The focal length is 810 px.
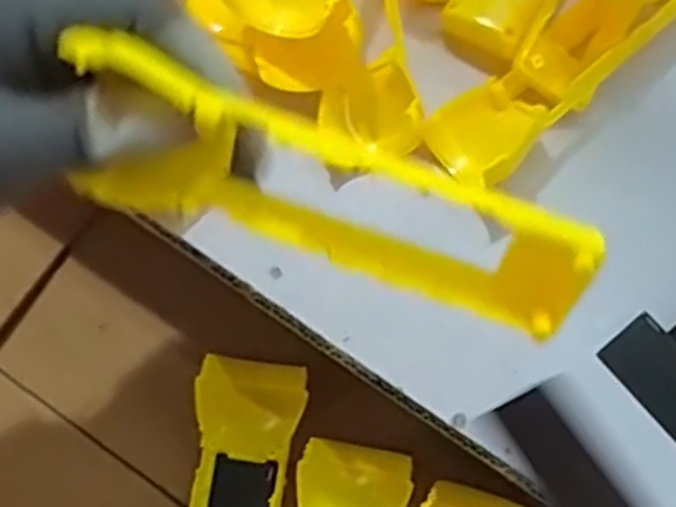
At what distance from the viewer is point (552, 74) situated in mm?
393

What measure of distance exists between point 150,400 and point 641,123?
0.907 feet

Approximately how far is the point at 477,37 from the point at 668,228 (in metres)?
0.13

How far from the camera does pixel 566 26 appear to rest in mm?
390

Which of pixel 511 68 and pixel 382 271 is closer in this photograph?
pixel 382 271

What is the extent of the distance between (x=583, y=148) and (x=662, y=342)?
100mm

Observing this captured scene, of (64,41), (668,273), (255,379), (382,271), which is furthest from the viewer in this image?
(255,379)

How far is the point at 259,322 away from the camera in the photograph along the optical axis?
1.312 feet

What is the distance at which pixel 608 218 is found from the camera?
36.9 centimetres

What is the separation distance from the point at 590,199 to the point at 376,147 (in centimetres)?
10.5

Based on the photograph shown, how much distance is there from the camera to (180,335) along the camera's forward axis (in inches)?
16.28

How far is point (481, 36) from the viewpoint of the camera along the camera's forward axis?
1.268 ft

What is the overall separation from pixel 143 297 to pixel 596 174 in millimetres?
234

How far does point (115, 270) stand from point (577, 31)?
0.859 feet

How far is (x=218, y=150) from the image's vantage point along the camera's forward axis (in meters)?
0.26

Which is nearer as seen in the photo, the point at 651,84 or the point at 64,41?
the point at 64,41

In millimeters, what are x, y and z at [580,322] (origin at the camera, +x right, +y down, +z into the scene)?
(112, 32, 361)

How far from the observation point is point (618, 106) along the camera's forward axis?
385mm

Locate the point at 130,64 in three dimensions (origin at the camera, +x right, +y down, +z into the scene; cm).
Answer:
(-5.6, -5.2, 23.3)

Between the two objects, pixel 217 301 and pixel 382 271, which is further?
pixel 217 301

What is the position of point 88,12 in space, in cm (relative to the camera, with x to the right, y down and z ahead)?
(-6.9, -6.7, 23.7)

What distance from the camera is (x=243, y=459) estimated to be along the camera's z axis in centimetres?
39.0

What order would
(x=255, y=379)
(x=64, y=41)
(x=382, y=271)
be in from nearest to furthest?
(x=64, y=41), (x=382, y=271), (x=255, y=379)
